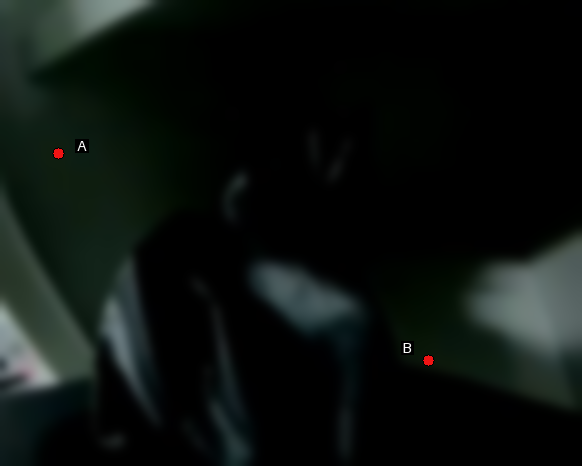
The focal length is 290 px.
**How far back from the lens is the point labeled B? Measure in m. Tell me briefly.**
0.178 metres from the camera.

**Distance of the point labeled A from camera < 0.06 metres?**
no

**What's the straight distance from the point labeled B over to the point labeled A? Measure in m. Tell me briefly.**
Somewhere around 0.242 metres.

